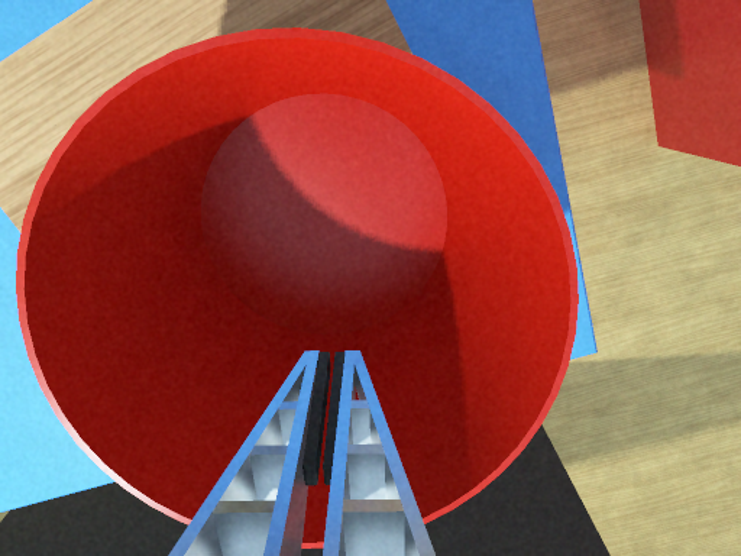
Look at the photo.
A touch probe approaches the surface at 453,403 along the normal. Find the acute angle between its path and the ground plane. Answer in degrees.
7 deg

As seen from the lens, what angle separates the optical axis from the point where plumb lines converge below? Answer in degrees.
19 deg

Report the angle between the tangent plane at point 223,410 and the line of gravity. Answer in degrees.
8 deg

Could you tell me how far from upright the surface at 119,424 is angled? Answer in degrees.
3 deg

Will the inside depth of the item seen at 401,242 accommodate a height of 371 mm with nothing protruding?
no

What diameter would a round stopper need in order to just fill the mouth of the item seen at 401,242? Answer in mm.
223 mm

